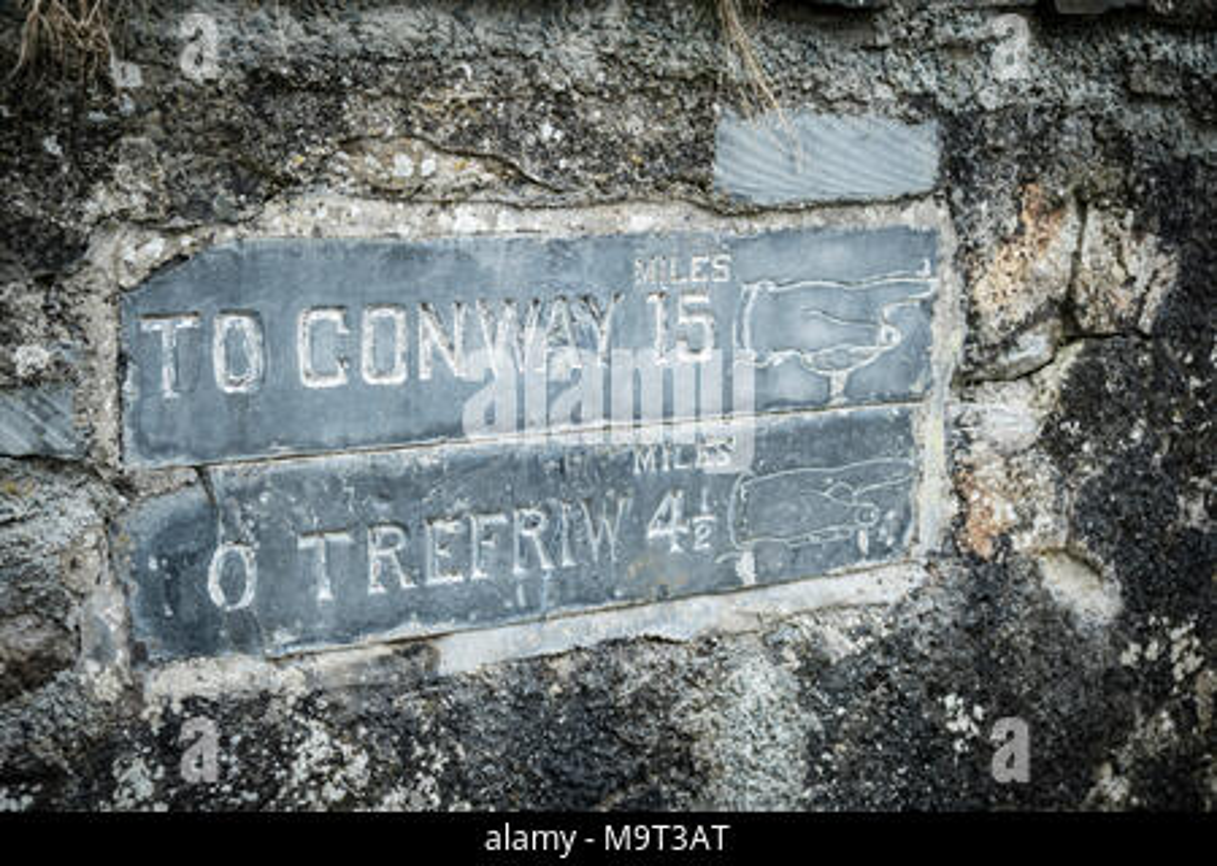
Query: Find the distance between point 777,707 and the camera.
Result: 1.95 m
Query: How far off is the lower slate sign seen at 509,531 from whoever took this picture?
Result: 1.82 m
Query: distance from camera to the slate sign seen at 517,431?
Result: 1.80 m
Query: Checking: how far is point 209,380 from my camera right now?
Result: 1.68 m
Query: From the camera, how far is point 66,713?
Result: 1.68 m
